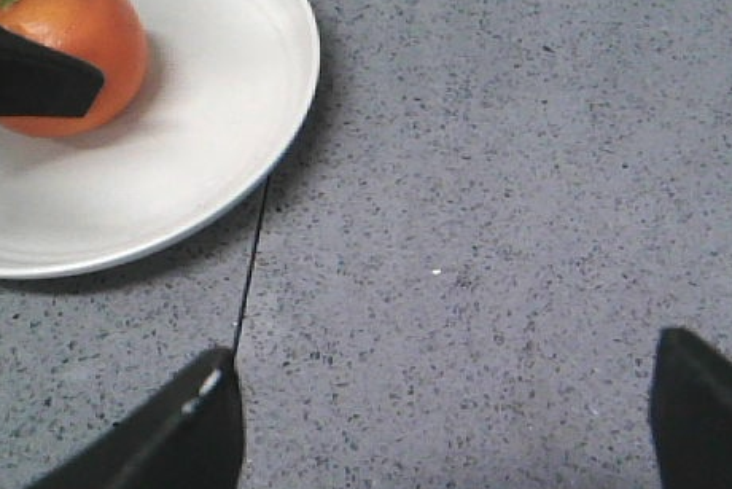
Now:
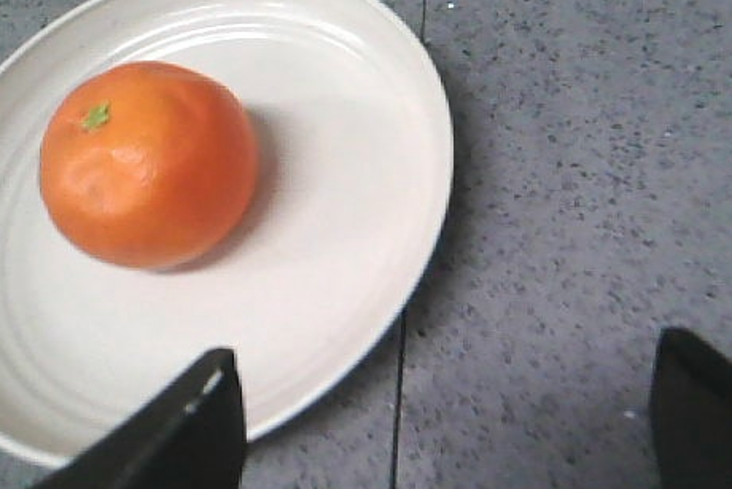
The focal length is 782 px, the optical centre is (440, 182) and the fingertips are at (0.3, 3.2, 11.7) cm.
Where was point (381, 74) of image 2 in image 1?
[264, 13]
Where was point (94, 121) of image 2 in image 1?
[8, 0]
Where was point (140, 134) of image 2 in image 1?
[48, 13]
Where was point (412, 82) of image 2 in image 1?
[291, 22]
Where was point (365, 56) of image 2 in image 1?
out of view
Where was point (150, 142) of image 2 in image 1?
[56, 20]
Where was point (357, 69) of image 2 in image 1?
[243, 8]
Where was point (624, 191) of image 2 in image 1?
[452, 121]
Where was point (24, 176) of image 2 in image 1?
out of view
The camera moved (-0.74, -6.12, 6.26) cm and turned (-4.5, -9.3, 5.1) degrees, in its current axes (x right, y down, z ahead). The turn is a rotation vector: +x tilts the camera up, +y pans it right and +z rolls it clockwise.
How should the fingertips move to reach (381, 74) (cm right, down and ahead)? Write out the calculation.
Same point in image 1: (264, 13)
Lens distortion: small
Without the rotation = (264, 13) rotated by (4.5, 9.3, -5.1) degrees = (375, -37)
Shift in y = -37 − 74 = -111 px
Pixels from centre = -37 − 182 = -219 px
Depth = (focal length × move down − pixels from centre × move ahead) ÷ shift = (782 × (-6.12) − (-219) × 6.26) ÷ (-111) = (-4785.84 − (-1370.94)) ÷ (-111) = -3414.9 ÷ (-111) = 30.8 cm
Right of the camera = (x − centre x) × depth ÷ focal length = (381 − 440) × 30.8 ÷ 782 = -2.3 cm
Down from the camera = (y − centre y) × depth ÷ focal length = (74 − 182) × 30.8 ÷ 782 = -4.3 cm
Offset = (right, down, depth) − fingertips = (-2.3, -4.3, 30.8) − (0.3, 3.2, 11.7) = (-2.6, -7.5, 19.1) cm
Between the fingers? no
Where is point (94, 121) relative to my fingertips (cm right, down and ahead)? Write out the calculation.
Same point in image 1: (8, 0)
Lens distortion: small
Without the rotation = (8, 0) rotated by (4.5, 9.3, -5.1) degrees = (139, -18)
Shift in y = -18 − 121 = -139 px
Pixels from centre = -18 − 182 = -200 px
Depth = (focal length × move down − pixels from centre × move ahead) ÷ shift = (782 × (-6.12) − (-200) × 6.26) ÷ (-139) = (-4785.84 − (-1252)) ÷ (-139) = -3533.84 ÷ (-139) = 25.4 cm
Right of the camera = (x − centre x) × depth ÷ focal length = (94 − 440) × 25.4 ÷ 782 = -11.2 cm
Down from the camera = (y − centre y) × depth ÷ focal length = (121 − 182) × 25.4 ÷ 782 = -2.0 cm
Offset = (right, down, depth) − fingertips = (-11.2, -2.0, 25.4) − (0.3, 3.2, 11.7) = (-11.5, -5.2, 13.7) cm
Between the fingers? no
